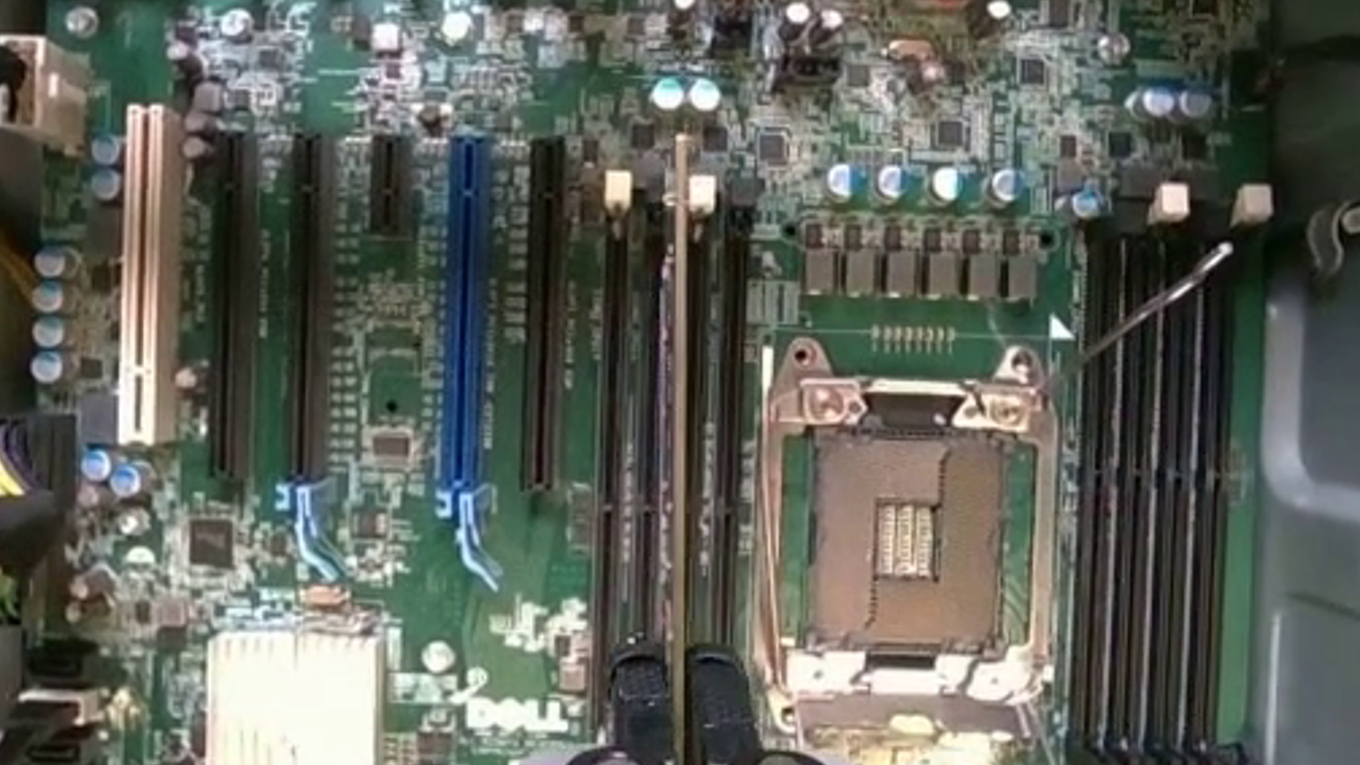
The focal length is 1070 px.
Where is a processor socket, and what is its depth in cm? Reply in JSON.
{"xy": [901, 541], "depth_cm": 27.6}
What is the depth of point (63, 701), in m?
0.28
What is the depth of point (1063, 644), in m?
0.28
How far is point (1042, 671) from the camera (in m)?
0.28
